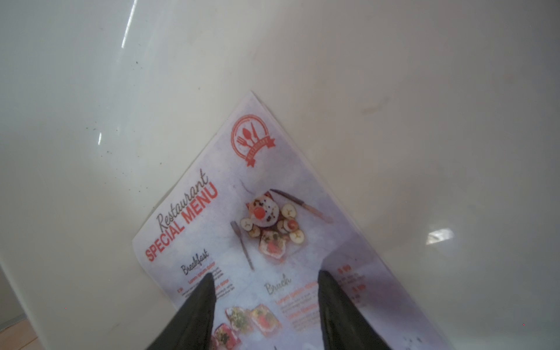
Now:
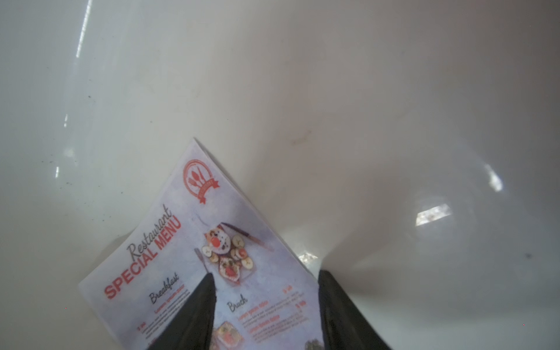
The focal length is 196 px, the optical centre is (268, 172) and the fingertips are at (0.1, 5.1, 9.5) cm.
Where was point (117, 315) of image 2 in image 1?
[159, 275]
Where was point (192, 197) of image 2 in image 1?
[238, 160]
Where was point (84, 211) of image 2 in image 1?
[122, 181]
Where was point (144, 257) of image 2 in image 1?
[171, 230]
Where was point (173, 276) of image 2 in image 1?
[203, 252]
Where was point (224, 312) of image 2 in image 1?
[260, 294]
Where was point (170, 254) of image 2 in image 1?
[199, 229]
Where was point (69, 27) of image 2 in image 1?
out of view
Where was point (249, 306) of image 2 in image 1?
[292, 287]
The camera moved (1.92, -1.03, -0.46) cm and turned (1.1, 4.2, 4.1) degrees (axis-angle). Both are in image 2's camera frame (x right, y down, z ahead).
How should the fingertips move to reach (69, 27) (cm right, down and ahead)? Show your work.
Same point in image 1: out of view, so can't triangulate
Estimated depth ≈ 10.0 cm
Right of the camera ≈ -10.2 cm
Down from the camera ≈ -7.0 cm
From the fingertips = (right, down, depth) − fingertips = (-10.2, -7.0, 10.0) − (0.1, 5.1, 9.5) = (-10.3, -12.1, 0.5) cm
If I closed now, would that point be between the fingertips? no
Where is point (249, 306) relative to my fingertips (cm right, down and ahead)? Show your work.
Same point in image 1: (292, 287)
Lens distortion: small
Without the rotation = (292, 287) rotated by (-1.1, -4.2, -4.1) degrees = (286, 290)
Parallax in x = 286 − 249 = 37 px
Pixels from centre = 286 − 268 = 18 px
Depth = (focal length × move right − pixels from centre × move ahead) ÷ parallax = (196 × 1.92 − 18 × (-0.46)) ÷ 37 = (376.32 − (-8.28)) ÷ 37 = 384.6 ÷ 37 = 10.4 cm
Right of the camera ≈ -1.0 cm
Down from the camera ≈ 6.6 cm
From the fingertips = (right, down, depth) − fingertips = (-1.0, 6.6, 10.4) − (0.1, 5.1, 9.5) = (-1.1, 1.5, 0.9) cm
If I closed now, would that point be between the fingertips? maybe
